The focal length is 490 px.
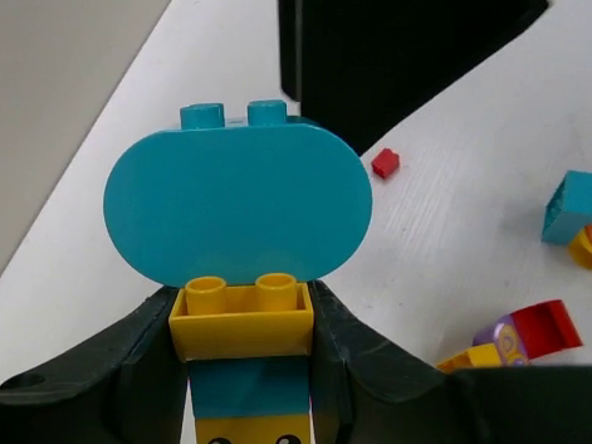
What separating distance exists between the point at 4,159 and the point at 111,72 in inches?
6.21

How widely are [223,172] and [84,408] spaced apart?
64 millimetres

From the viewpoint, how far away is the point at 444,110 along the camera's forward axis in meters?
0.460

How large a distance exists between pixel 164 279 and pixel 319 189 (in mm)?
44

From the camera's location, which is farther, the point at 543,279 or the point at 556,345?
the point at 543,279

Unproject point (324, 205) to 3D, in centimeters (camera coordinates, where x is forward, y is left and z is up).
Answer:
(11.6, -0.7, 0.4)

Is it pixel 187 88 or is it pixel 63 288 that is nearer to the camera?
pixel 63 288

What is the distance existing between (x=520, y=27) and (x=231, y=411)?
4.94 inches

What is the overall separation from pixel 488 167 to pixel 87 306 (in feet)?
1.281

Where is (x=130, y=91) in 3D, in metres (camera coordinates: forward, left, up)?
(0.556, 0.190, 0.150)

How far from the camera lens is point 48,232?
508 mm

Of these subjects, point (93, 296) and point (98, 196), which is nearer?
point (93, 296)

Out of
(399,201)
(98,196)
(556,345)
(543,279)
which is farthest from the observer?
(98,196)

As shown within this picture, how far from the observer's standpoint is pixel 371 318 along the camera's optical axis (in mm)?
404

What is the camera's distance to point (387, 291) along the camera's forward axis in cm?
41.0

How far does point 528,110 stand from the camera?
442mm

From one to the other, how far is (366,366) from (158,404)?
45 millimetres

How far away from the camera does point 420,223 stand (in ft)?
1.394

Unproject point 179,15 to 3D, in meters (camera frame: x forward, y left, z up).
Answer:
(0.583, 0.139, 0.246)

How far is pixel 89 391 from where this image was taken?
64mm

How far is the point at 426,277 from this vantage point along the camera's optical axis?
0.407 m

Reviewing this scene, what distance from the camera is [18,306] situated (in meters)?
0.482

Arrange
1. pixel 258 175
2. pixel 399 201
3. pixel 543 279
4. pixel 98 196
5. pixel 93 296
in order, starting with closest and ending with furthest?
pixel 258 175
pixel 543 279
pixel 399 201
pixel 93 296
pixel 98 196
